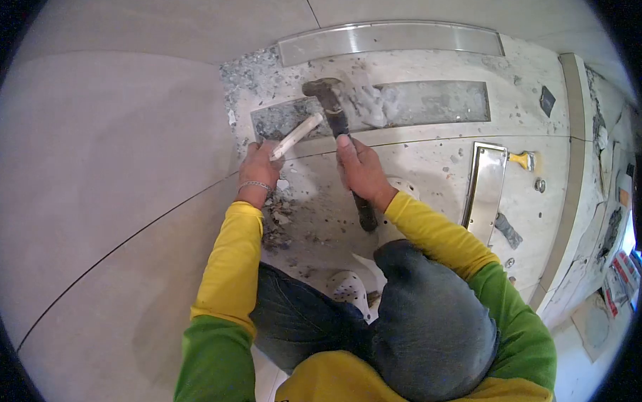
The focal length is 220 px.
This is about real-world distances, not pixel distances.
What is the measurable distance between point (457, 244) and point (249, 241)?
333 mm

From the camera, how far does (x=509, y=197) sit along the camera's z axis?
1.527 feet

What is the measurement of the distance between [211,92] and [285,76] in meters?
0.18

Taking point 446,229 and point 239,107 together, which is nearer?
point 446,229

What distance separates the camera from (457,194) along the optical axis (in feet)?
1.59

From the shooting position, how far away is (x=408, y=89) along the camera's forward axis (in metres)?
0.46

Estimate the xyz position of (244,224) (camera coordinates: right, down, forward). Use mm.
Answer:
(-121, 36, 330)

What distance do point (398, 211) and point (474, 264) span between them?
15.7 cm

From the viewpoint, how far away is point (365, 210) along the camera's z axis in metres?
0.43

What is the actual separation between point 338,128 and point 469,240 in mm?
276

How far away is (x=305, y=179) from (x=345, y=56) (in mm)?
315

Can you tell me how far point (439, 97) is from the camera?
1.446ft

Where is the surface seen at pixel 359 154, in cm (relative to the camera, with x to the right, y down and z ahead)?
(6.2, -7.3, 33.8)

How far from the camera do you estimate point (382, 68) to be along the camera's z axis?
422mm

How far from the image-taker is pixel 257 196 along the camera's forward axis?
36.9 centimetres

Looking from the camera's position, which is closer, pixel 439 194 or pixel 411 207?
pixel 411 207

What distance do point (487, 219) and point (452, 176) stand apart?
0.16 m

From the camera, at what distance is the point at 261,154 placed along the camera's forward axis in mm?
407

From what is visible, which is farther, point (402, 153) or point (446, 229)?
point (402, 153)

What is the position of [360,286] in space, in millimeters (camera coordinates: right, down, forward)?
(116, 249, 600)

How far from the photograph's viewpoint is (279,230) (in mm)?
604
